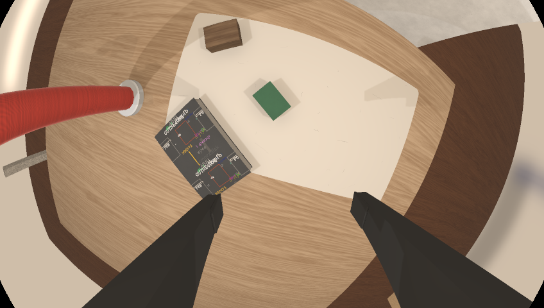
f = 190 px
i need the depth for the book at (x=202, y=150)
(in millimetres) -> 357 mm.
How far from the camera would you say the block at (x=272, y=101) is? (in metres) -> 0.329 m.
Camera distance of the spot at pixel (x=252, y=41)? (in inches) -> 13.1 in.
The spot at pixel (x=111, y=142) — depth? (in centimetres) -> 38.5 cm.
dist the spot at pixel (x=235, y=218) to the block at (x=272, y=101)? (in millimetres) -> 289 mm.
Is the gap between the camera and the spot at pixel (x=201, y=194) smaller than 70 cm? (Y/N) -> Y.
